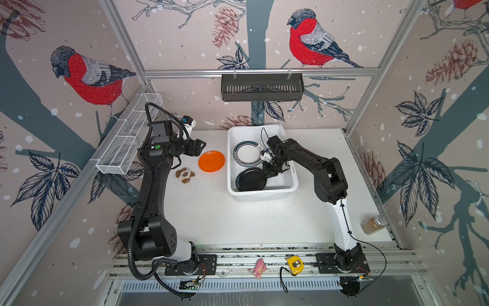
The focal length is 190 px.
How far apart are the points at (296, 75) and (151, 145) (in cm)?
73.3
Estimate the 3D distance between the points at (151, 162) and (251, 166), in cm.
57.9
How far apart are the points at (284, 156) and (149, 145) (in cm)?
49.7
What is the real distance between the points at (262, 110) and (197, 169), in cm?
53.0
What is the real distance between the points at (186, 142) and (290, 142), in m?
0.421
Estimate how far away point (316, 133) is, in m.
1.250
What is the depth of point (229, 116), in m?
1.194
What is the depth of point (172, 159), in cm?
58.5
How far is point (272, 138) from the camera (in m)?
0.873
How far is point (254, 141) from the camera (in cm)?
113.9
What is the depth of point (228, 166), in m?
0.886
